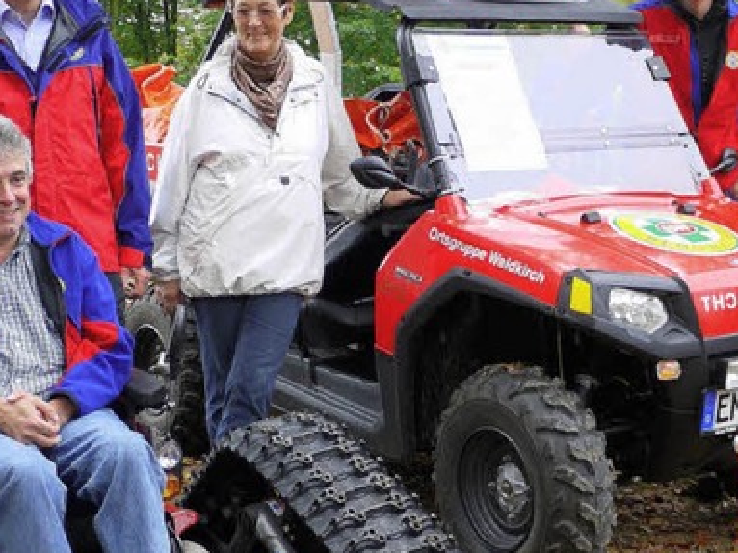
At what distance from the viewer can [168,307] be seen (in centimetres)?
442

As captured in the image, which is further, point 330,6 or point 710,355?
point 330,6

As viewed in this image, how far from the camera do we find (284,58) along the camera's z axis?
430 cm

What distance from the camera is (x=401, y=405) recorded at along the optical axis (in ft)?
15.6

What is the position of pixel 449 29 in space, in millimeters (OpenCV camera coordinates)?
(309, -944, 4962)

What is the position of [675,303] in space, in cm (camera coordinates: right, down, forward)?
(95, 8, 407)

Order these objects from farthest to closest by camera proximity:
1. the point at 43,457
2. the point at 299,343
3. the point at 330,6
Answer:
1. the point at 330,6
2. the point at 299,343
3. the point at 43,457

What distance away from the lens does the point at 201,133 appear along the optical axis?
167 inches

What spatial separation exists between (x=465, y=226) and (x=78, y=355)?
5.30 feet

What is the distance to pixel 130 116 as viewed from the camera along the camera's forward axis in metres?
4.17

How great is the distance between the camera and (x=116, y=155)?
411 centimetres

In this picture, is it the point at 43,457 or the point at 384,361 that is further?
the point at 384,361

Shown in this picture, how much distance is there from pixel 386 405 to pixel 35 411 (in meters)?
1.95

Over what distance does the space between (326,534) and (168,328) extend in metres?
3.16

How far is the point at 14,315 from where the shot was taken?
3.30 m

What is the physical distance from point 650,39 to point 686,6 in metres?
0.21

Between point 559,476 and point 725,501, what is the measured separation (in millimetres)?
1788

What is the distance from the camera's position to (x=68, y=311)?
132 inches

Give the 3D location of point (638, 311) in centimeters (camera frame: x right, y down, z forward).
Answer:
(82, 11, 402)

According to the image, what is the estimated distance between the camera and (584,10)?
5.18 metres

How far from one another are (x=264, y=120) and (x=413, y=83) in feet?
2.60

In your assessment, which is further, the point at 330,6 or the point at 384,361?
the point at 330,6

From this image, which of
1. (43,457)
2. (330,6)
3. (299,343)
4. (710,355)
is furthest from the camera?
(330,6)
